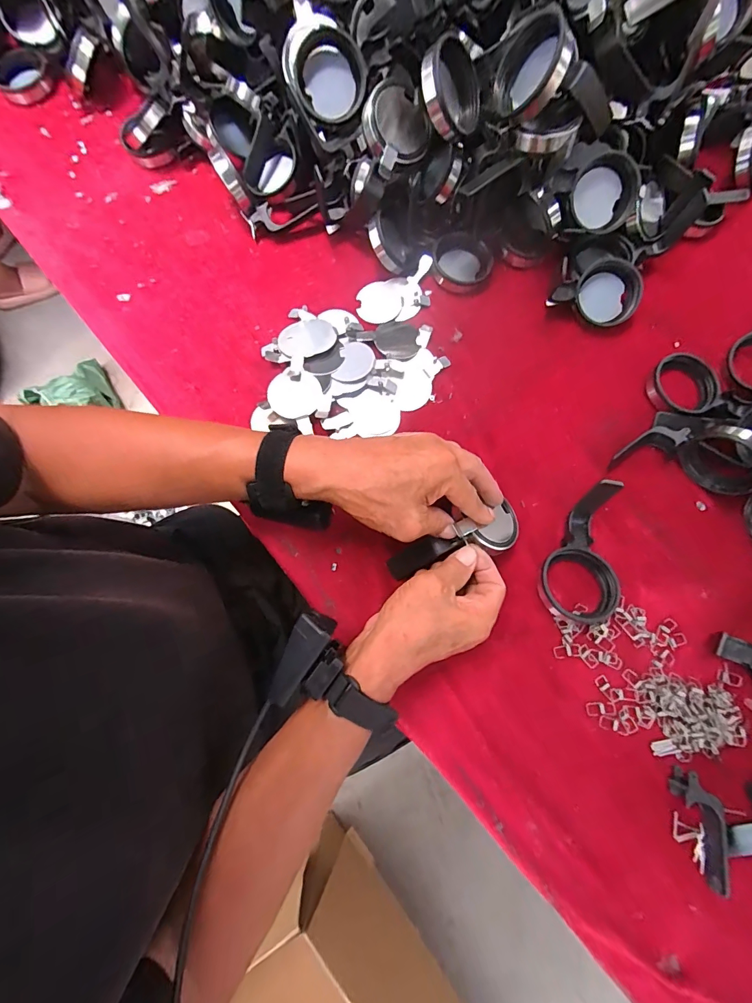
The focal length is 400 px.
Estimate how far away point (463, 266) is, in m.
0.47
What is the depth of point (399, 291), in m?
0.47
